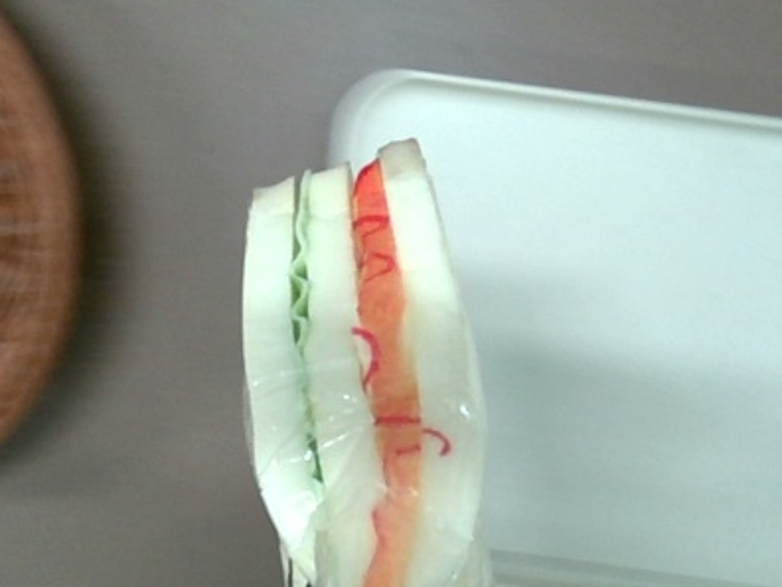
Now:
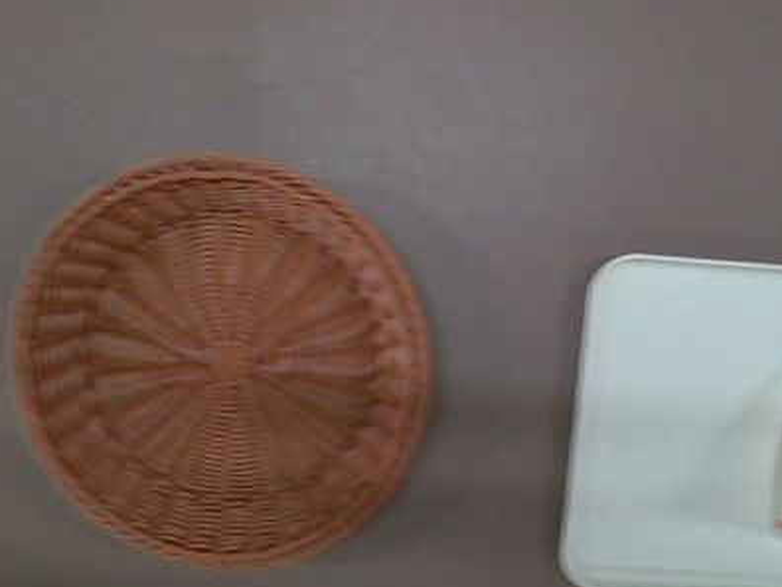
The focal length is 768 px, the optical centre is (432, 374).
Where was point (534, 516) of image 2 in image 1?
hidden
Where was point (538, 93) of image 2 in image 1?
out of view
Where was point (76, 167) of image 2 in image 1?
out of view
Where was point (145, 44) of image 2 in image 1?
out of view
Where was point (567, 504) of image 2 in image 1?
hidden
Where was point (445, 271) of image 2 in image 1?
[137, 87]
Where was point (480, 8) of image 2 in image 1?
out of view
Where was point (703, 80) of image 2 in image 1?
out of view
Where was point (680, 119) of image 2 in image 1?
out of view
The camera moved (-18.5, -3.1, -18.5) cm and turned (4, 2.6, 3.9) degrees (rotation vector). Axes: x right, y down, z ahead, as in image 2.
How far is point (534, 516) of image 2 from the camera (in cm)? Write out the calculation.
Same point in image 1: hidden, so can't triangulate
Depth by eye ~ 60.8 cm
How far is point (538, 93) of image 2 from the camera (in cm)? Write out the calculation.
Same point in image 1: out of view, so can't triangulate
Depth by eye ~ 55.1 cm
